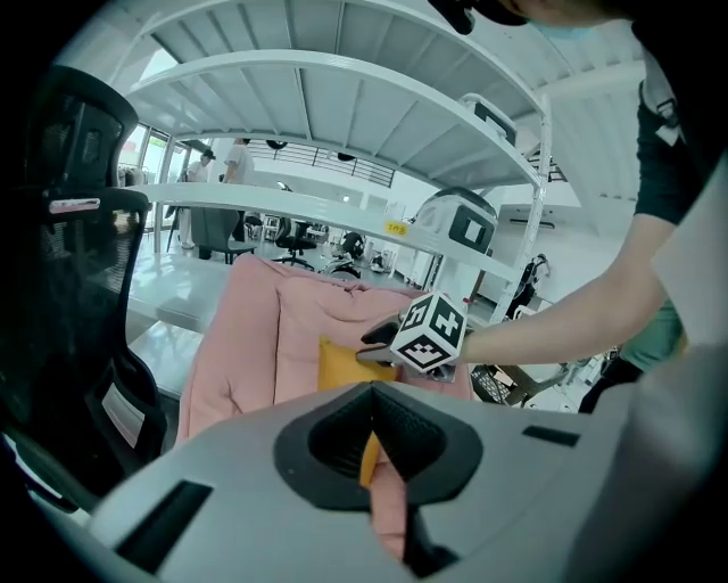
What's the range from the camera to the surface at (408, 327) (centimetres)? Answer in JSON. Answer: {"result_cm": 21.9}
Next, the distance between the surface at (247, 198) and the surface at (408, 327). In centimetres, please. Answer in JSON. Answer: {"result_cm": 44.7}
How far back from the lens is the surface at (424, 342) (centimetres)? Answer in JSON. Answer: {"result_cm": 19.6}
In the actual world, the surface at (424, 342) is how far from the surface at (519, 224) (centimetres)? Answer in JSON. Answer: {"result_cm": 485.7}
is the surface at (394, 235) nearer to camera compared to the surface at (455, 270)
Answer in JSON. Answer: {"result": true}
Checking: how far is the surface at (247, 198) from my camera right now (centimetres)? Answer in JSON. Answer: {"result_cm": 33.0}
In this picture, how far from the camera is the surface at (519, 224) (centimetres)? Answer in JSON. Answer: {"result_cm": 310.7}
